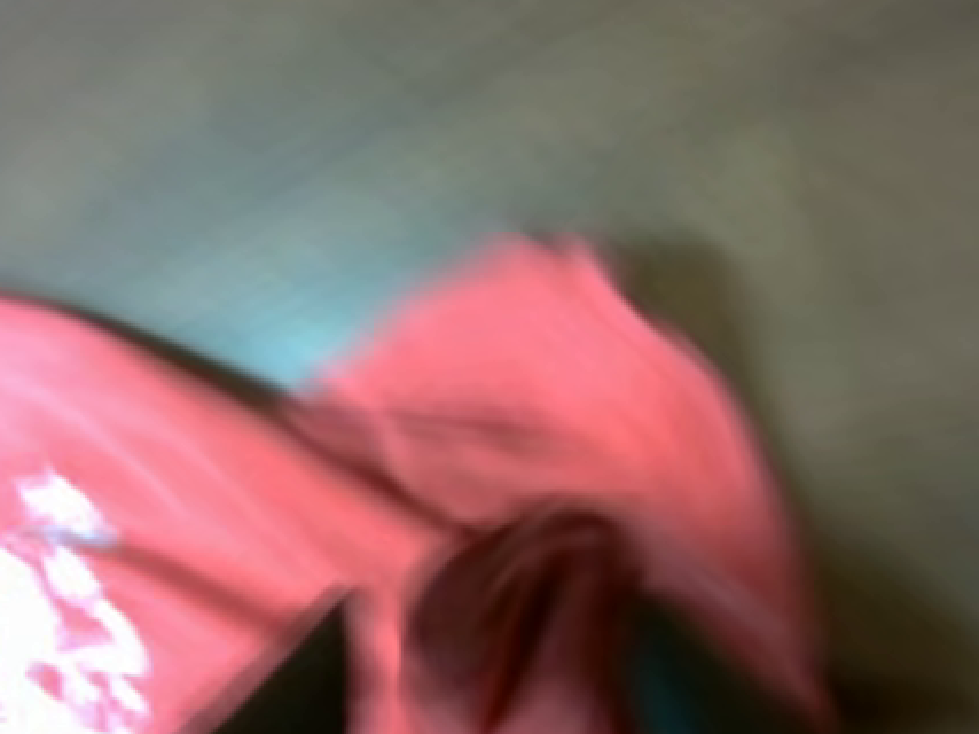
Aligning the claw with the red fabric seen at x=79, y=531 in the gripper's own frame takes 19.5cm to the left and 14.0cm down.
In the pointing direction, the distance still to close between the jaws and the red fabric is 19.3cm.
